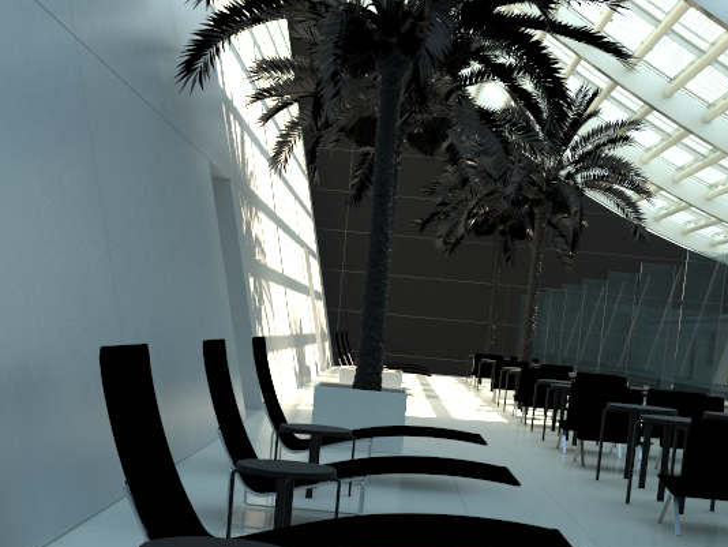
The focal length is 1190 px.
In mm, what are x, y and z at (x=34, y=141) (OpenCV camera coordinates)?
(-1994, -781, 7444)

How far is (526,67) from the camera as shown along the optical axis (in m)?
13.1

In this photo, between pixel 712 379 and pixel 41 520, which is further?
pixel 712 379

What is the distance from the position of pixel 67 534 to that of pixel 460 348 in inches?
1240

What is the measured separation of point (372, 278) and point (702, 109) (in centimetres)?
1423

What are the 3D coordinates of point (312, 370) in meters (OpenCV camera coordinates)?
(-1.21, 2.29, 28.15)

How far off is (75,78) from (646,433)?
615 cm

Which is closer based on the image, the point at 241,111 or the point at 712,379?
the point at 712,379

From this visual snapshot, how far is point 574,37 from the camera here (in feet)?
43.6

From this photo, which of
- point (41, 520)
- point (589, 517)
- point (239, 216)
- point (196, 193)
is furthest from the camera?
point (239, 216)

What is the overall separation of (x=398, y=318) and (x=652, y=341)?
785 inches

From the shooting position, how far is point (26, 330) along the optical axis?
6.60 metres

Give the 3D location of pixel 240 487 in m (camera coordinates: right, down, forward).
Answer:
(-0.96, 1.65, 9.08)

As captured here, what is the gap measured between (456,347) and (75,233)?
1189 inches

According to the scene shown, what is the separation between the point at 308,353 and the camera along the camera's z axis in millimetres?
27579

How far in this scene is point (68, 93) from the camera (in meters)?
8.51

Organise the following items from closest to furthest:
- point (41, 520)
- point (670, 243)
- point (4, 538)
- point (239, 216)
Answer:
point (4, 538), point (41, 520), point (239, 216), point (670, 243)

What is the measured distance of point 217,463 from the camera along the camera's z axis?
1048cm

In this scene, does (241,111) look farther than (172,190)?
Yes

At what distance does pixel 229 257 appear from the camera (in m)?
17.2

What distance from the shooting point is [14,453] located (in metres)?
6.03

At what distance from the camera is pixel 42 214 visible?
289 inches

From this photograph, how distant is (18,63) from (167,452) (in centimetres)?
296
